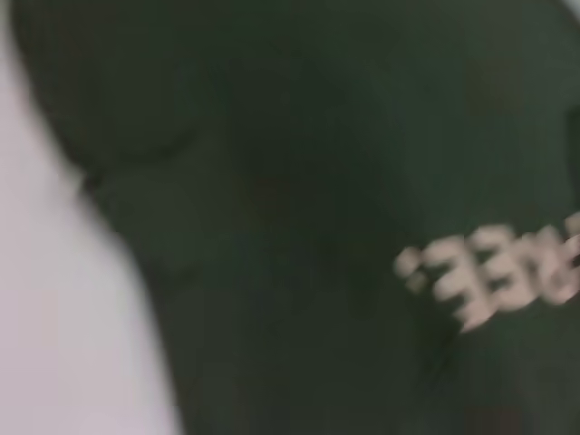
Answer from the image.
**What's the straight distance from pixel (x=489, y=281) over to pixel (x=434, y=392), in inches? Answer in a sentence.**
I get 3.4 inches.

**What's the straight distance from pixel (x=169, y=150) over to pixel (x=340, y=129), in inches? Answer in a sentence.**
I get 4.5 inches.

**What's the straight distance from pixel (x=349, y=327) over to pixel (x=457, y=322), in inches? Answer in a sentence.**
I get 2.8 inches.

